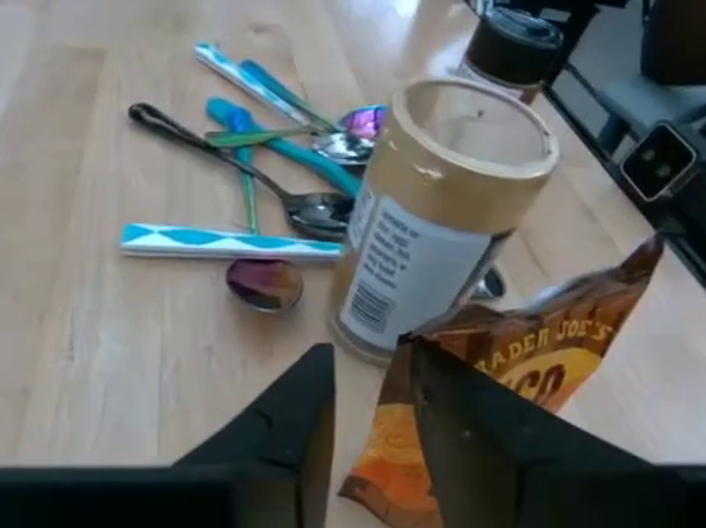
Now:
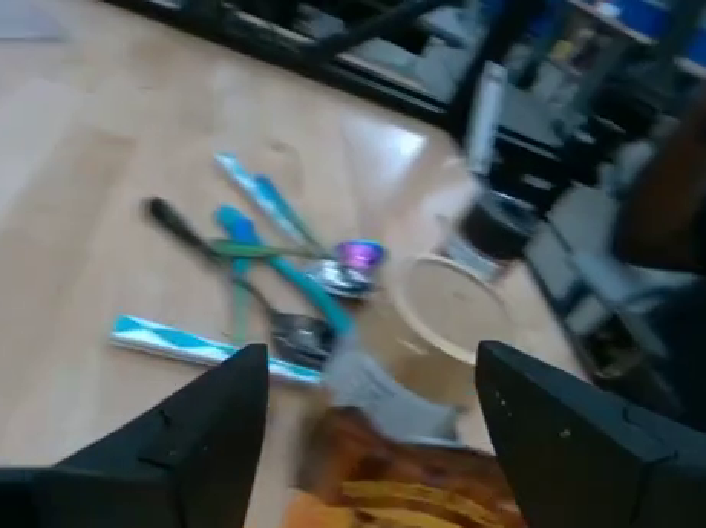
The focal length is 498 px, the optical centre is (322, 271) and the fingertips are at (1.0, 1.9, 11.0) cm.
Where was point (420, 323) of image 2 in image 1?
[438, 145]
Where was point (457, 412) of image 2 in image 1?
[496, 241]
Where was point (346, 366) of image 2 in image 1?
[365, 220]
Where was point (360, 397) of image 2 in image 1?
[384, 246]
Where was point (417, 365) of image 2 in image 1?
[444, 193]
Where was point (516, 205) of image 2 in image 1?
[532, 22]
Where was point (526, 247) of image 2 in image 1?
[550, 83]
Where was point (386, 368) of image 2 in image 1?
[407, 205]
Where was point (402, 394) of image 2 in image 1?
[429, 232]
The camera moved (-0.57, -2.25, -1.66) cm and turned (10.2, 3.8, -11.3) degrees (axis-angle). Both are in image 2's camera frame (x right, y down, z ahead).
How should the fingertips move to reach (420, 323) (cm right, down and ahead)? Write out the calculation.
Same point in image 1: (438, 145)
Lens distortion: small
Corrected for the turn = (438, 145) rotated by (-10.2, -3.8, 11.3) degrees = (414, 258)
Disparity in y = 258 - 323 = -65 px
Pixels from centre = 258 - 271 = -13 px
Depth = (focal length * move down - pixels from centre * move ahead) / disparity = (498 * (-2.25) - (-13) * (-1.66)) / (-65) = (-1120.5 - 21.58) / (-65) = -1142.08 / (-65) = 17.6 cm
Right of the camera = (x - centre x) * depth / focal length = (420 - 322) * 17.6 / 498 = 3.5 cm
Down from the camera = (y - centre y) * depth / focal length = (323 - 271) * 17.6 / 498 = 1.8 cm
From the fingertips = (right, down, depth) - fingertips = (3.5, 1.8, 17.6) - (1.0, 1.9, 11.0) = (2.5, -0.1, 6.6) cm
Between the fingers? no
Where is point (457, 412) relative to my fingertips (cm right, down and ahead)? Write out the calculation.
Same point in image 1: (496, 241)
Lens distortion: small
Corrected for the turn = (496, 241) rotated by (-10.2, -3.8, 11.3) degrees = (455, 360)
Disparity in y = 360 - 412 = -52 px
Pixels from centre = 360 - 271 = 89 px
Depth = (focal length * move down - pixels from centre * move ahead) / disparity = (498 * (-2.25) - 89 * (-1.66)) / (-52) = (-1120.5 - (-147.74)) / (-52) = -972.76 / (-52) = 18.7 cm
Right of the camera = (x - centre x) * depth / focal length = (457 - 322) * 18.7 / 498 = 5.1 cm
Down from the camera = (y - centre y) * depth / focal length = (412 - 271) * 18.7 / 498 = 5.3 cm
From the fingertips = (right, down, depth) - fingertips = (5.1, 5.3, 18.7) - (1.0, 1.9, 11.0) = (4.1, 3.4, 7.7) cm
Between the fingers? no
